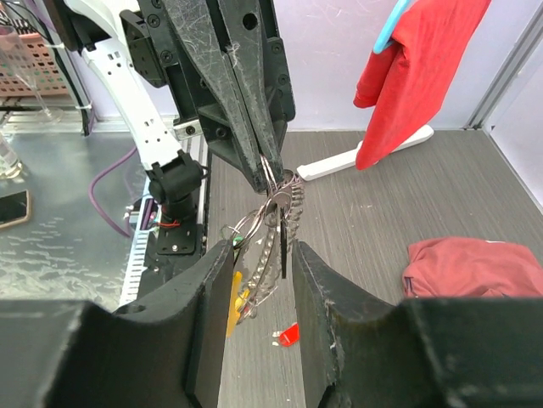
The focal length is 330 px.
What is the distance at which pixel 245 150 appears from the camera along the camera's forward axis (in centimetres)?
14.8

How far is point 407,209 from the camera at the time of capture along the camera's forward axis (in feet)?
2.27

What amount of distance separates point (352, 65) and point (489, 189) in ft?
1.37

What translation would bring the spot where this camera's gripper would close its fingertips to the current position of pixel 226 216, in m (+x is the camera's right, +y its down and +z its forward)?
(-0.077, -0.001, 0.517)

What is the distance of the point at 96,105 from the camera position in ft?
2.63

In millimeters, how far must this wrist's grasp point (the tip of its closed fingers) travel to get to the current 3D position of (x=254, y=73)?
81

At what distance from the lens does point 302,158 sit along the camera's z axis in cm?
77.7

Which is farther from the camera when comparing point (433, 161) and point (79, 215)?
point (433, 161)

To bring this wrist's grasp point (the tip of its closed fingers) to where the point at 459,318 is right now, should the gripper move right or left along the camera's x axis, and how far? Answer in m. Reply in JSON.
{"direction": "right", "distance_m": 0.022}

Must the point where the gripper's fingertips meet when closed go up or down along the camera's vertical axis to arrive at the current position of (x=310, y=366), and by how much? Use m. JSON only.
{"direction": "down", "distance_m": 0.024}

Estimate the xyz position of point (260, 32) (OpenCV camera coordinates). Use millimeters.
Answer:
(-3, -86, 163)

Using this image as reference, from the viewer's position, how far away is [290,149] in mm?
795

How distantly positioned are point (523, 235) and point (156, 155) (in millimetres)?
713

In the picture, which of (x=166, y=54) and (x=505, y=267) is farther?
(x=505, y=267)

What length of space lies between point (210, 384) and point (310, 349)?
1.21 inches

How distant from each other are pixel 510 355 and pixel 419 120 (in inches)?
24.56

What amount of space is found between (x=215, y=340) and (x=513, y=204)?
2.701 feet

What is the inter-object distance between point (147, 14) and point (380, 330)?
19.0cm

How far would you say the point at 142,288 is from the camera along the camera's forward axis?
562mm

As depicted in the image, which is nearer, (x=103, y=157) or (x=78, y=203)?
(x=78, y=203)

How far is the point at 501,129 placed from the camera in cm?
83.2

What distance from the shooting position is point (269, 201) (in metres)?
0.15

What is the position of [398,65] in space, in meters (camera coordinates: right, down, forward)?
(0.163, -0.177, 0.410)

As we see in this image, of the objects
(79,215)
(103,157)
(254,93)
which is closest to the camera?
(254,93)

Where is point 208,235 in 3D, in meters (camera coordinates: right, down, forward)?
(-0.112, 0.052, 0.638)

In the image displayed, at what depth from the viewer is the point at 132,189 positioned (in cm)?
69.9

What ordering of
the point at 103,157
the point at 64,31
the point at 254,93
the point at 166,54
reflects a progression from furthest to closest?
the point at 103,157 > the point at 64,31 > the point at 166,54 > the point at 254,93
